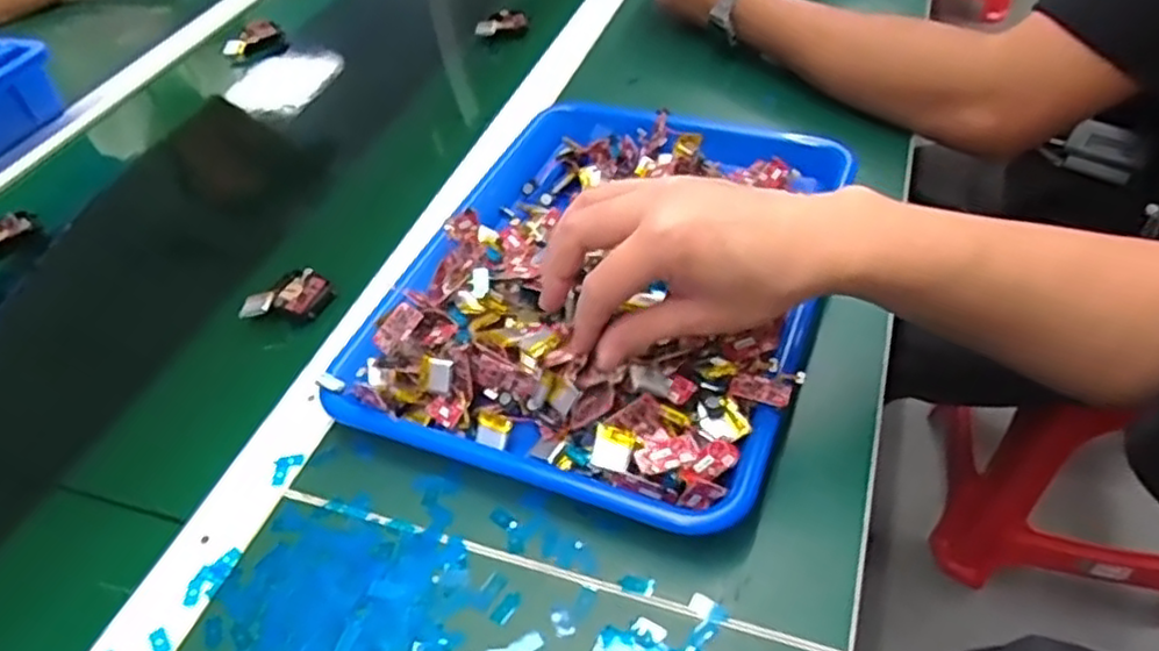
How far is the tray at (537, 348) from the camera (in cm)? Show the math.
Edge pixels: (334, 358), (757, 500)
Real size ≈ 28.7 cm
Size in the image = sqrt((757 - 334)^2 + (500 - 358)^2) = 446 px
Focal length ≈ 760 px
Depth = focal length * real size / size in the image = 760 * 28.7 / 446 = 48.9 cm
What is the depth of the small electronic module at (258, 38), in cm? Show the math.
Edge pixels: (223, 52), (284, 33)
Real size ≈ 7.0 cm
Size in the image = sqrt((284 - 223)^2 + (52 - 33)^2) = 64 px
Depth = focal length * real size / size in the image = 760 * 7.0 / 64 = 83.1 cm
